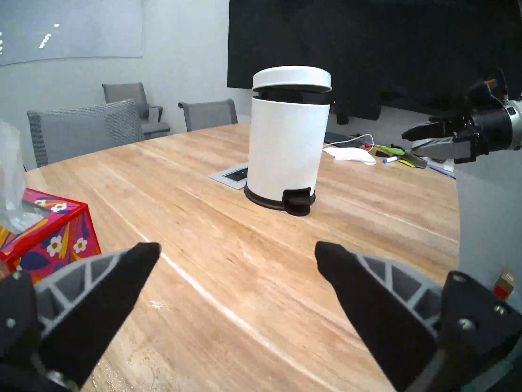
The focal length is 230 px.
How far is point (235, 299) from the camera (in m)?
0.302
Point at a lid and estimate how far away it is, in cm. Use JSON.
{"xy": [296, 78], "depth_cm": 40.7}
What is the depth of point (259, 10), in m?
1.273
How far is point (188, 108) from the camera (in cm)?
123.0
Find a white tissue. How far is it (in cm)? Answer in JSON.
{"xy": [340, 153], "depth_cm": 91.3}
